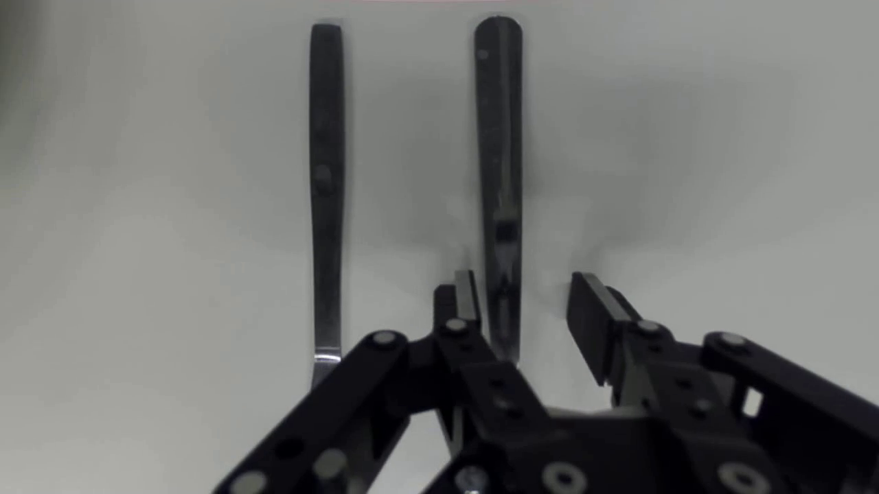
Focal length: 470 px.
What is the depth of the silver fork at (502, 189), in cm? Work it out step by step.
True size ~ 1.4 cm
Endpoints: (480, 189), (522, 189)
Apparent size = 522 - 480 = 42 px
Depth = focal length * true size / apparent size = 470 * 1.4 / 42 = 15.7 cm
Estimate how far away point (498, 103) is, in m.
0.16
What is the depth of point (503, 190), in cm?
16.0
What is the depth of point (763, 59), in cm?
15.6
